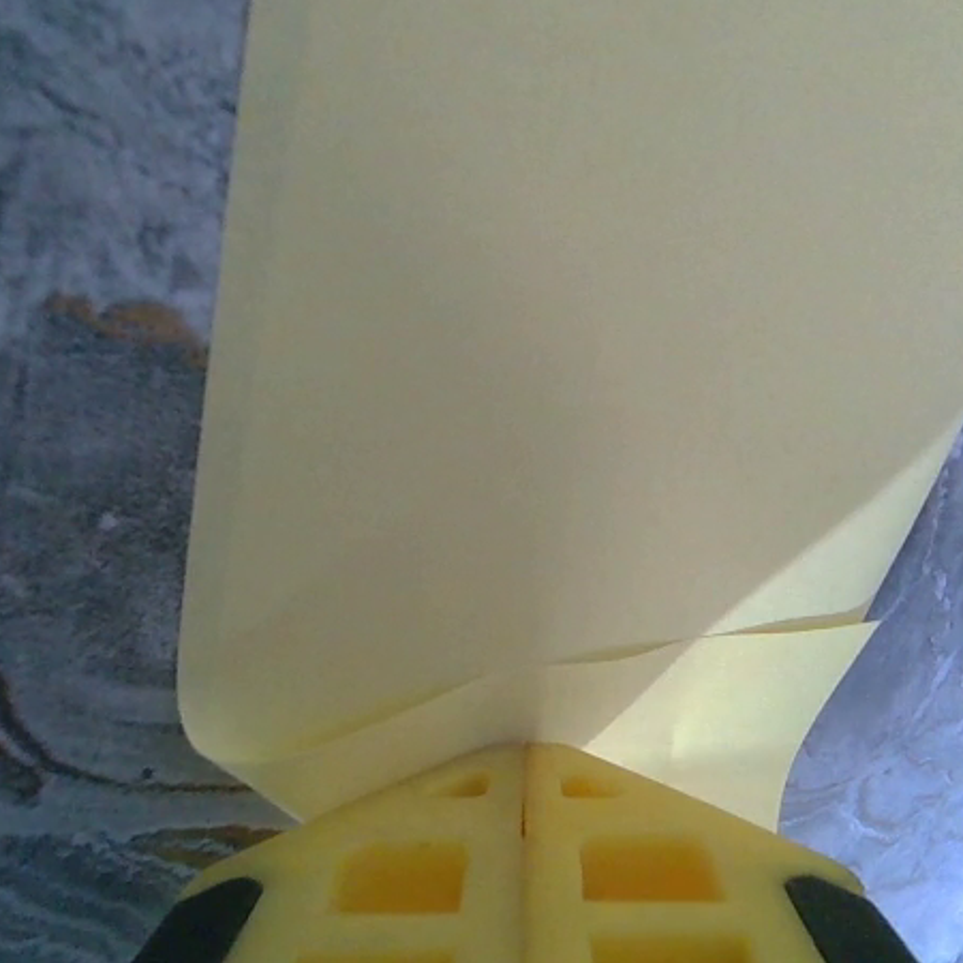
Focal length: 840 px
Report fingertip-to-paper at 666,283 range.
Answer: approximately 5.7 cm
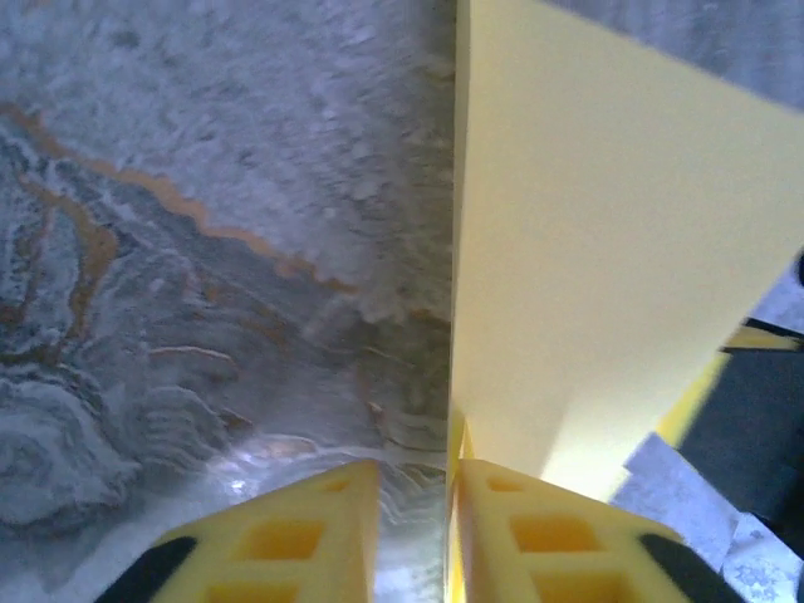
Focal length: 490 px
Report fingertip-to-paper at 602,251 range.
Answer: approximately 9.3 cm
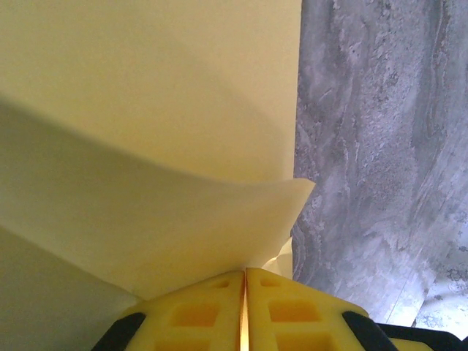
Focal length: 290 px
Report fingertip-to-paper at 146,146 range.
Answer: approximately 5.8 cm
